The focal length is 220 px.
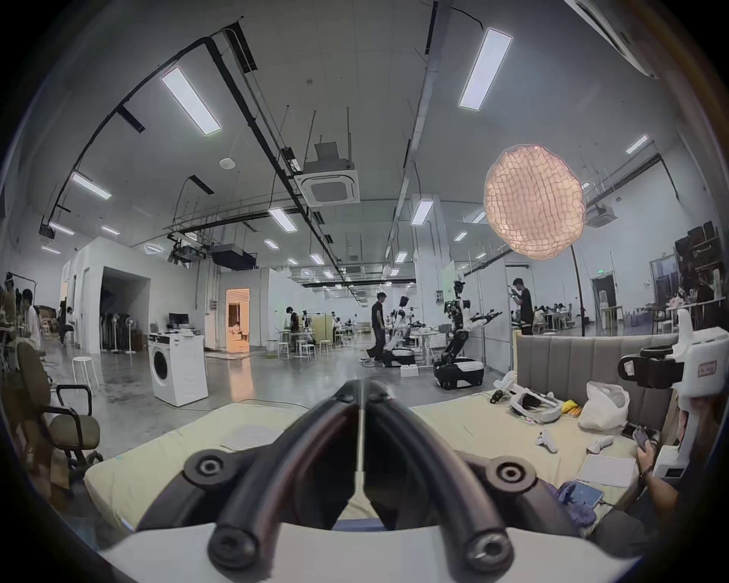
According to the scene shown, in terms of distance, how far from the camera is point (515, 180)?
113.5cm

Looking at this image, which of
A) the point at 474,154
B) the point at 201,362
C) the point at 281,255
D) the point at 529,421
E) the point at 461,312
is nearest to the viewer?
the point at 529,421

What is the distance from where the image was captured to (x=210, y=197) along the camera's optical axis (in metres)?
5.562

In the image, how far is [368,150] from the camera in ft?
15.487

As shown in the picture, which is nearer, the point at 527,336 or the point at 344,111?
the point at 527,336

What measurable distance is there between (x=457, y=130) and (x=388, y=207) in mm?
3826

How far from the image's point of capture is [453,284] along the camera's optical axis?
10.057ft

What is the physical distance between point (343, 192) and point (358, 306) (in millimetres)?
4847

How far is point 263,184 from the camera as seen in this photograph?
5502mm

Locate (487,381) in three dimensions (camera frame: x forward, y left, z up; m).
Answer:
(2.651, -1.793, -1.302)

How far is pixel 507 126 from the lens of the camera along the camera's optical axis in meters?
3.282

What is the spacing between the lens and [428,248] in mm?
6704

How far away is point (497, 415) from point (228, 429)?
1.347 metres

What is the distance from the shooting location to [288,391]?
2.945m

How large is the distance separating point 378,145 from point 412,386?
5.320 meters

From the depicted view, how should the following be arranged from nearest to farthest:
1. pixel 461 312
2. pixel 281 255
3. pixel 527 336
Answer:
pixel 527 336 → pixel 461 312 → pixel 281 255

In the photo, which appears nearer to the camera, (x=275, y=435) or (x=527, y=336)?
(x=275, y=435)

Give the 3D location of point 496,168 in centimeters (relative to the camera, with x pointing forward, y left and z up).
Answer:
(121.5, -95.8, 91.0)

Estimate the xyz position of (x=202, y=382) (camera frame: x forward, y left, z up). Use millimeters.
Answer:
(2060, 2057, -1136)

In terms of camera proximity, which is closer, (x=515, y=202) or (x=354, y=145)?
(x=515, y=202)

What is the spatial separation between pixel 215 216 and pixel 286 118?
4.912 meters

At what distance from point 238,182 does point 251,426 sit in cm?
675.3

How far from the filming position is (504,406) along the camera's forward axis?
919 mm
